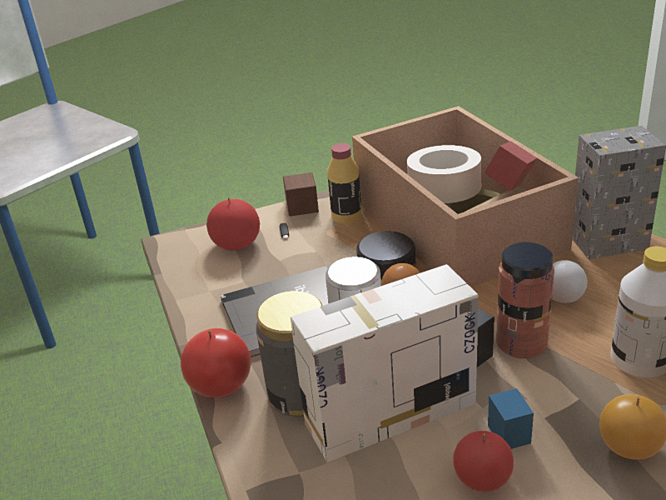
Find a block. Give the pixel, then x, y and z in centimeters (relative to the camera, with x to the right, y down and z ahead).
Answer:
(510, 417), at (18.7, 17.7, 83.5)

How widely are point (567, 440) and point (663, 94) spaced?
1946mm

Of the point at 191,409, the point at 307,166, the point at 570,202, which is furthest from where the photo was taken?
the point at 307,166

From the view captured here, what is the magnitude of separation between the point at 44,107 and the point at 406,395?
1.756 metres

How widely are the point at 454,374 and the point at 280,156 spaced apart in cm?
211.3

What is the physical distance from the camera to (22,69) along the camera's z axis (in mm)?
2187

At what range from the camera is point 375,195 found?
1.250 m

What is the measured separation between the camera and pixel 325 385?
806 millimetres

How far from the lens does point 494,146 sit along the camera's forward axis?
1.247 m

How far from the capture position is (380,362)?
822 mm

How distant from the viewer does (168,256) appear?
4.055 ft

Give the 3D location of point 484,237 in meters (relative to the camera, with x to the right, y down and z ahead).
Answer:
(0.204, -0.016, 1.070)

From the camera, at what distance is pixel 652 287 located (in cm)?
87.7

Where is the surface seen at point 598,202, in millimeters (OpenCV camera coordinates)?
(364, -64, 1087)

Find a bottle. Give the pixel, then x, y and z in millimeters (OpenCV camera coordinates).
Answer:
[344,185], at (18, -101, 1235)

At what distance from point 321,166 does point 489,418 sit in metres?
2.008

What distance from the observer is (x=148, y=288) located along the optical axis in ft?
7.461

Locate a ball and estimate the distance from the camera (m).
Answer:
(568,282), 1.024 m

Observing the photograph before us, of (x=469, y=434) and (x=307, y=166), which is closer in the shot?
(x=469, y=434)

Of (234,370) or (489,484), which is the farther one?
(234,370)
